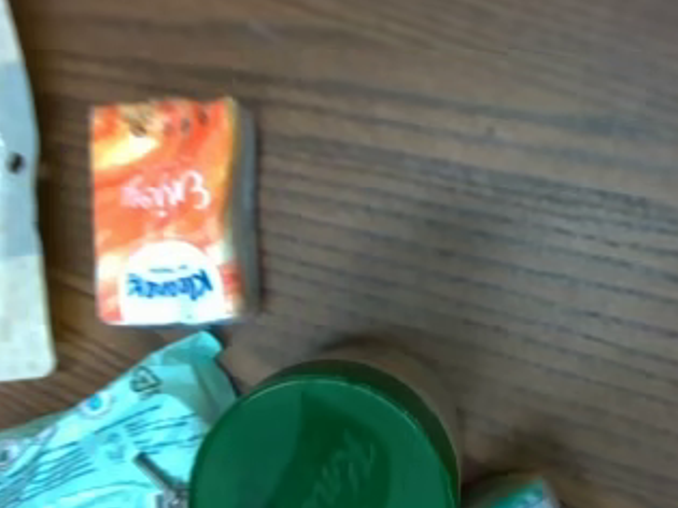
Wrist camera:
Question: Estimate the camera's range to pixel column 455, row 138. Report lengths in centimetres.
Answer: ~24.7 cm

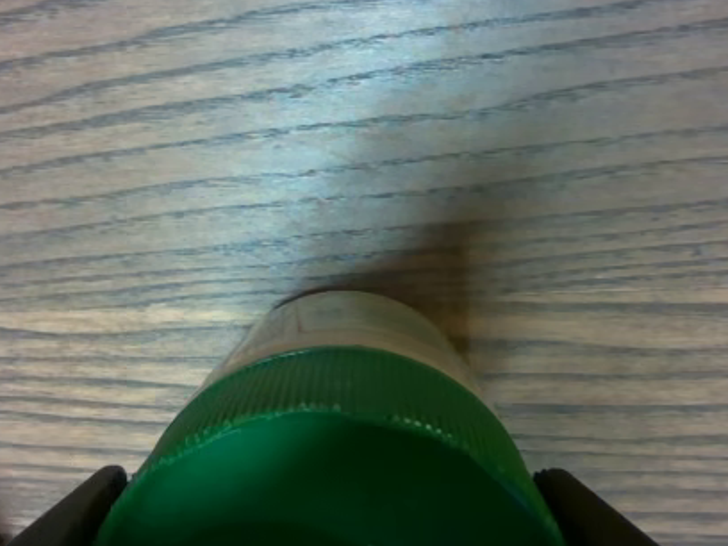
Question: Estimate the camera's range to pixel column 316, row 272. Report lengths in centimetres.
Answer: ~15.2 cm

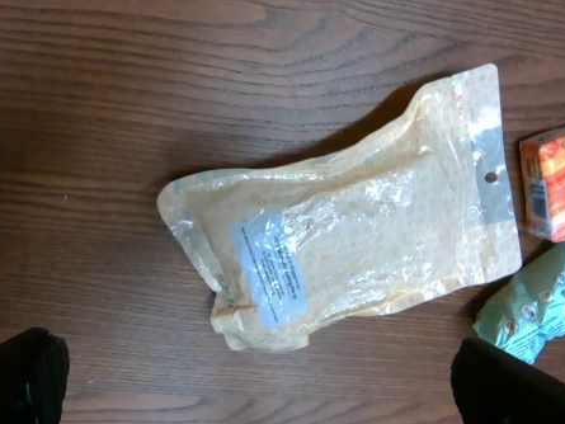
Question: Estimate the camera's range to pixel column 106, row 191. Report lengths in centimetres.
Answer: ~26.6 cm

